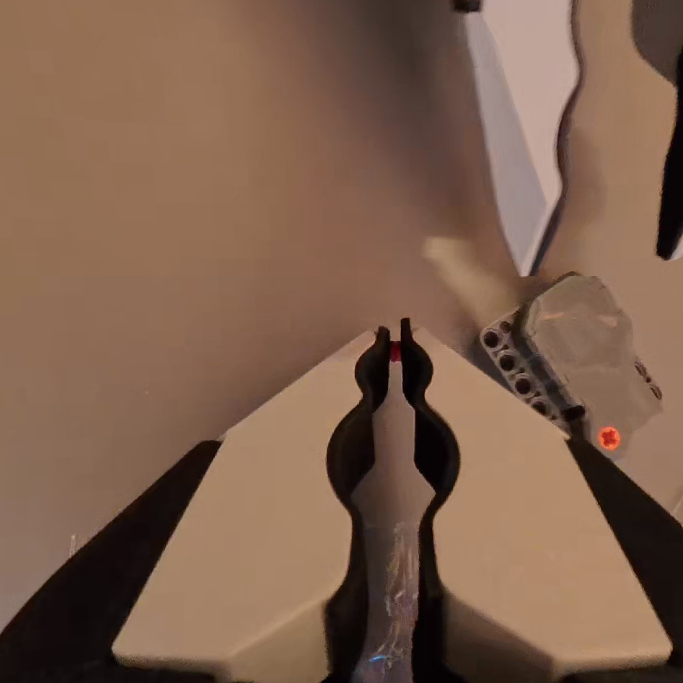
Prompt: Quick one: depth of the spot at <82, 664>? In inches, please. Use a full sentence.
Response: From the lens, the spot at <82, 664> is about 2.5in away.

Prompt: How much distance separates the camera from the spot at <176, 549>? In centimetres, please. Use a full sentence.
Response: The z-distance from the camera to the spot at <176, 549> is 7.6cm.

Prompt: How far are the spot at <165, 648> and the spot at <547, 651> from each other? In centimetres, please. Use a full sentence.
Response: The actual distance between the spot at <165, 648> and the spot at <547, 651> is close to 4.2cm.

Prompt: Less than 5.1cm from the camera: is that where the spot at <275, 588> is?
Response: no

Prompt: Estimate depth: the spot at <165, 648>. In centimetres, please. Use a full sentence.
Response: The spot at <165, 648> is at a depth of 6.4cm.

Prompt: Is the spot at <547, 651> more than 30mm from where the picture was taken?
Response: yes

